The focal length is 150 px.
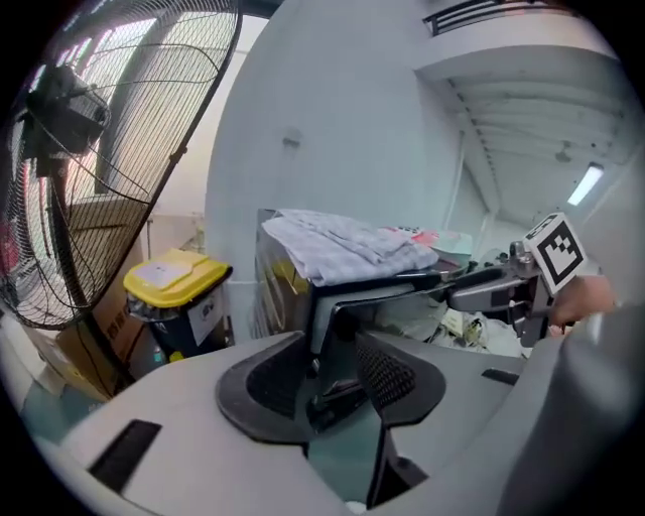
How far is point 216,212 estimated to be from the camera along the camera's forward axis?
2.082ft

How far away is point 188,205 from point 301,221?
3.808ft

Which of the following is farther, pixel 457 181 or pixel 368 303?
pixel 457 181

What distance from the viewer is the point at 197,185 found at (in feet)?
2.54

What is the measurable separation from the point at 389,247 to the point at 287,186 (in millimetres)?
767

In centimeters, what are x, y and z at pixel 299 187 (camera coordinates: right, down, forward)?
(-14.4, -38.4, 78.4)

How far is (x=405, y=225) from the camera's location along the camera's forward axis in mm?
1334

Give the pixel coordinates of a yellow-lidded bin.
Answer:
(172, 293)

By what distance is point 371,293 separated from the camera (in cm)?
11.0

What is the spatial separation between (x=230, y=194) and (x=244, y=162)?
0.17 m

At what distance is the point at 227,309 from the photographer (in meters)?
0.66

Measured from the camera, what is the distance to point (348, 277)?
9.7 centimetres

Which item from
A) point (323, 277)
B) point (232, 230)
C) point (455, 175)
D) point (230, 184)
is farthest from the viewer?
point (455, 175)

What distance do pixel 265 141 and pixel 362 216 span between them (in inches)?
29.88

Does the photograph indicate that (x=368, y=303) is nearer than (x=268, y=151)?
Yes

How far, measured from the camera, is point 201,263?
57.2 centimetres

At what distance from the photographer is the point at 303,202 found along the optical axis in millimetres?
828

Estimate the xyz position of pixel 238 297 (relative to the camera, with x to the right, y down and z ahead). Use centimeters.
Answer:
(-41.4, 18.8, 65.0)
